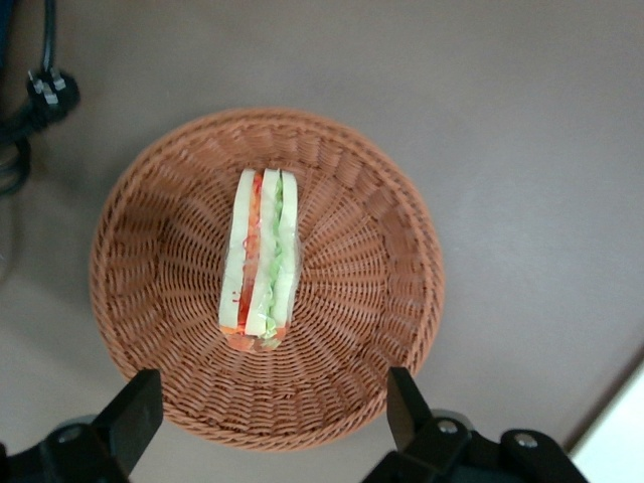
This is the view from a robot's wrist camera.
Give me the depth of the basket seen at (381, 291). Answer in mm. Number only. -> 368
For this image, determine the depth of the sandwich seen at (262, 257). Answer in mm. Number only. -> 277
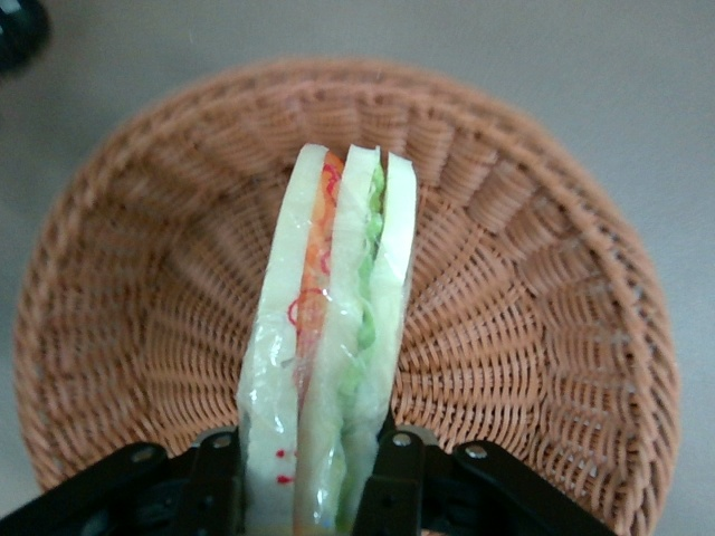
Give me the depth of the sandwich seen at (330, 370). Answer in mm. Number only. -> 126
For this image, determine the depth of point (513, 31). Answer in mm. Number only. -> 208
